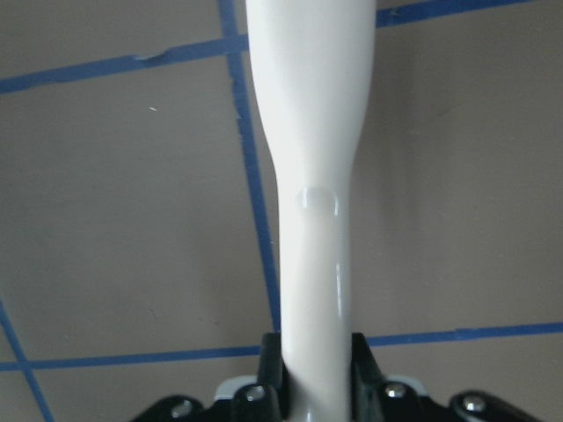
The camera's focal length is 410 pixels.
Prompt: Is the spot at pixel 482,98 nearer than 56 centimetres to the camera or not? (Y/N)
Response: Y

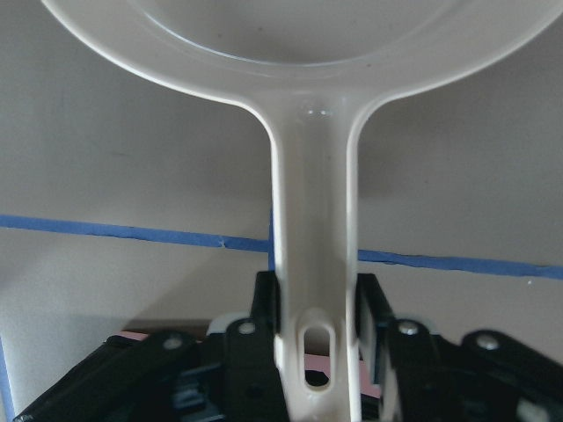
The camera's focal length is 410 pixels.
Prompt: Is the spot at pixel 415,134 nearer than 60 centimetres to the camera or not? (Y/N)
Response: Y

